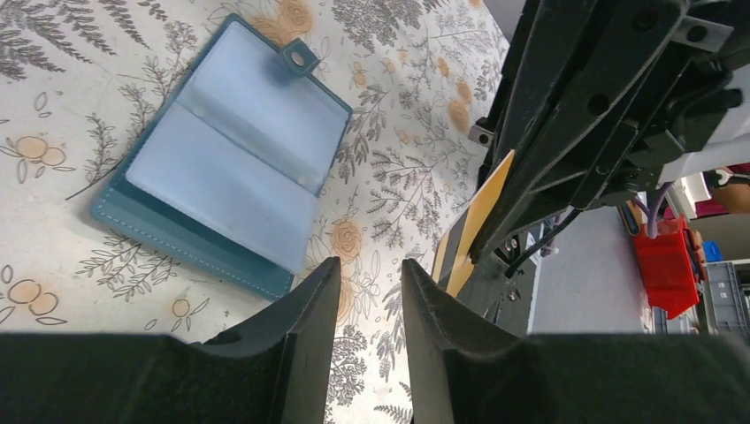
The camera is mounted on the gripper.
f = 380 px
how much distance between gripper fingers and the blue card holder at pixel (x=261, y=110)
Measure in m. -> 0.131 m
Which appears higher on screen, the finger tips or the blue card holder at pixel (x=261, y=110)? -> the blue card holder at pixel (x=261, y=110)
